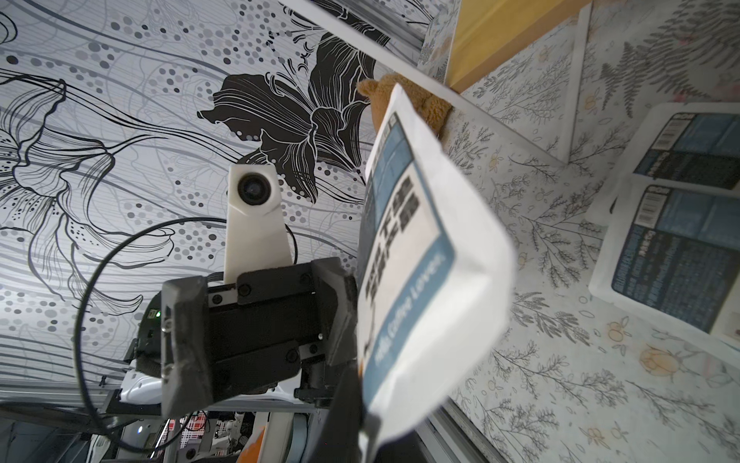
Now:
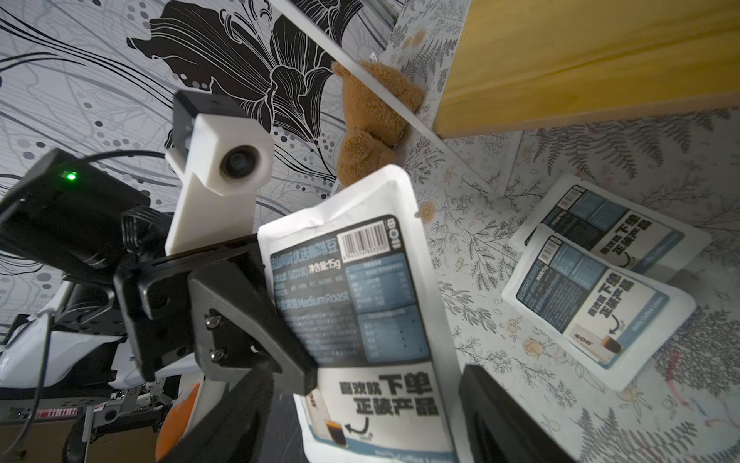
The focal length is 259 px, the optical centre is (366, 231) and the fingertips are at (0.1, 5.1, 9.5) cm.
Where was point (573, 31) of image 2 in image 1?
out of view
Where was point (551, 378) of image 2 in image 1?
[706, 411]
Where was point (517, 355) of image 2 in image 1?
[632, 376]
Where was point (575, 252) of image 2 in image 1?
[698, 198]
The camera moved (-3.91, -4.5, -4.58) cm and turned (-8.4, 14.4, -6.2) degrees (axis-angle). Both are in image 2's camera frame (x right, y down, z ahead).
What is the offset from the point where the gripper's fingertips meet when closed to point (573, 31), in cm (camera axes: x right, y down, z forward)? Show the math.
Match in image 1: out of view, so can't triangulate
Depth by eye ≈ 17.4 cm
Right of the camera ≈ 14.0 cm
Down from the camera ≈ -12.6 cm
From the fingertips = (right, down, depth) - fingertips = (14.0, -12.6, 17.4) - (0.1, 5.1, 9.5) = (13.9, -17.7, 7.9) cm
Between the fingers? no
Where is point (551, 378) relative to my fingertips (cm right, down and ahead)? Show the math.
Match in image 1: (706, 411)
Lens distortion: small, but non-square pixels can throw off triangulation
Depth by eye ≈ 26.3 cm
Right of the camera ≈ 18.8 cm
Down from the camera ≈ 13.9 cm
From the fingertips = (right, down, depth) - fingertips = (18.8, 13.9, 26.3) - (0.1, 5.1, 9.5) = (18.7, 8.8, 16.8) cm
Between the fingers? no
